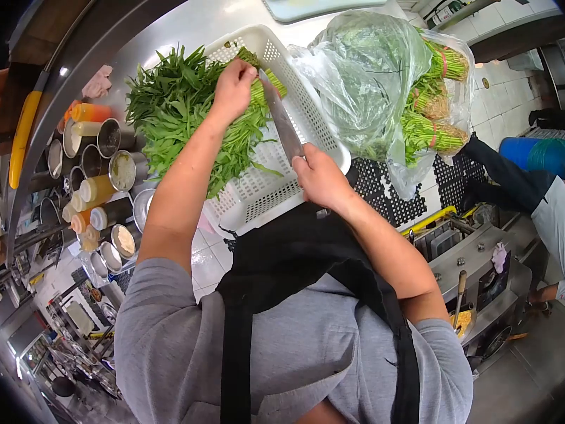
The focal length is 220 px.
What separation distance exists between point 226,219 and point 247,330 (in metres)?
0.352

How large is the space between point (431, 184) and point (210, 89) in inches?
64.56

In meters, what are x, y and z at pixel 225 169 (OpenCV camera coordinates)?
(-0.137, -0.101, 0.505)

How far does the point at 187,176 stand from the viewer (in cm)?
35.5

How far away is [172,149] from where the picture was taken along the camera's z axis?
1.243 feet

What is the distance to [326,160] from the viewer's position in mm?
359

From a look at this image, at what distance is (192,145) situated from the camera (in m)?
0.363

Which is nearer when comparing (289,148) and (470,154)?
(289,148)

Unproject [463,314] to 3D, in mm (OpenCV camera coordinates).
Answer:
(867, 508, 686)

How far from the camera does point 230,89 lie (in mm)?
349

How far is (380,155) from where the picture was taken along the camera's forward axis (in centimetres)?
42.1

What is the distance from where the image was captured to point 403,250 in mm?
330

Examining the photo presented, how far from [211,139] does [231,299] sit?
0.285 m

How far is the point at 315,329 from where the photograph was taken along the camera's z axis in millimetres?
217

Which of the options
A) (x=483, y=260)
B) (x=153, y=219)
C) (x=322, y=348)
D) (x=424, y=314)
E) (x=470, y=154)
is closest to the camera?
(x=322, y=348)

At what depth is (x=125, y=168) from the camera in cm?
51.2

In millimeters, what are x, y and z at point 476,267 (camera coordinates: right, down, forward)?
(955, 284, 727)

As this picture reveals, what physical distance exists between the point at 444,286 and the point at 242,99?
1061 millimetres

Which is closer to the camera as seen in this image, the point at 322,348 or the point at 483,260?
the point at 322,348

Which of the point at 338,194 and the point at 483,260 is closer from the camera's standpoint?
the point at 338,194

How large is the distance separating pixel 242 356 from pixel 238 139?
17.20 inches

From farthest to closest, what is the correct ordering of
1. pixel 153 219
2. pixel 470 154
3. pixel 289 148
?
pixel 470 154 > pixel 289 148 > pixel 153 219

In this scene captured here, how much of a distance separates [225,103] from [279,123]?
0.124 metres
